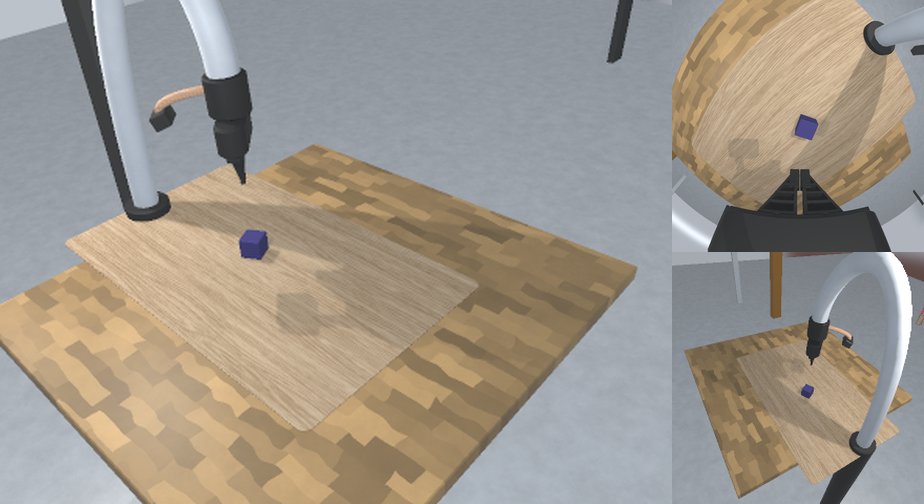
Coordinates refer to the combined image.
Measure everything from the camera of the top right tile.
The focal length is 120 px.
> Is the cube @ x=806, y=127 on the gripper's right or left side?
right
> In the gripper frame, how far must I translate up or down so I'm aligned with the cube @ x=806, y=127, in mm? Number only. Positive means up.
+11
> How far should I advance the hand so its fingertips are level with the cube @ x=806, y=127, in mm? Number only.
118
